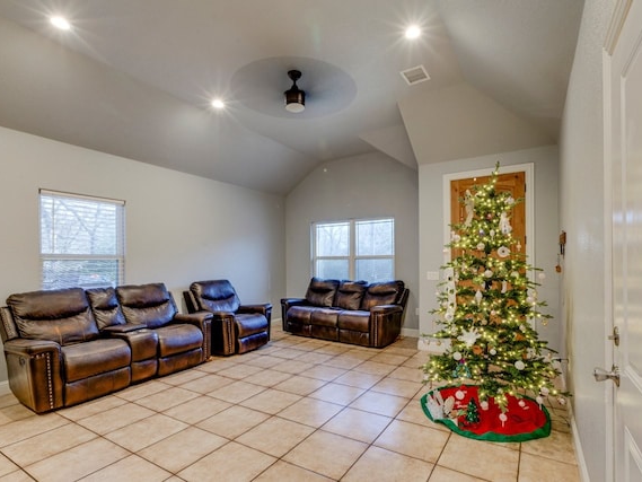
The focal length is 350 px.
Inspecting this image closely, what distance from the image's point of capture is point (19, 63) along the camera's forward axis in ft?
10.4

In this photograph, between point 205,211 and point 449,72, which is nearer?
point 449,72

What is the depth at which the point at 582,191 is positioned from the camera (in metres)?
1.94

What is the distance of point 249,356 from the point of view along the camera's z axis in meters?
4.71

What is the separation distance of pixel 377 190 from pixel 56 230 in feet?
14.8

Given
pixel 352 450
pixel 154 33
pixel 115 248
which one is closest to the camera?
pixel 352 450

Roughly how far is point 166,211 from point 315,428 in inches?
147

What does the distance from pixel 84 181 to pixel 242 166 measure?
7.34 feet

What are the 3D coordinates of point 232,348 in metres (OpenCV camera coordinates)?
(-1.15, 1.41, 4.70)

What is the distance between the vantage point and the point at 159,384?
3.72m

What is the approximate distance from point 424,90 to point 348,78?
0.93 metres

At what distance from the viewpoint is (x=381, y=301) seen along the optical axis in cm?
553

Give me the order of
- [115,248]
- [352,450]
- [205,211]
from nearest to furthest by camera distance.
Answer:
[352,450], [115,248], [205,211]

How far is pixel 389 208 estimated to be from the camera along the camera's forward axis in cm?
596

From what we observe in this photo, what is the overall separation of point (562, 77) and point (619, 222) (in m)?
2.09

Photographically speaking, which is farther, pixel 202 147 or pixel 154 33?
pixel 202 147

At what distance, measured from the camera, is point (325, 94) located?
3999 millimetres

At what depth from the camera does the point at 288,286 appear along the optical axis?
733 centimetres

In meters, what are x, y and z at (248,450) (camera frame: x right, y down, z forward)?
(-0.49, 1.42, 2.41)

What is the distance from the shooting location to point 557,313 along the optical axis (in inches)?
149

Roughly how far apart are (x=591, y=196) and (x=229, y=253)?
531 cm

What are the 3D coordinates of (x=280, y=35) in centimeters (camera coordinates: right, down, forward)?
(-33, -171, 296)

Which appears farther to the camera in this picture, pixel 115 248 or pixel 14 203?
pixel 115 248
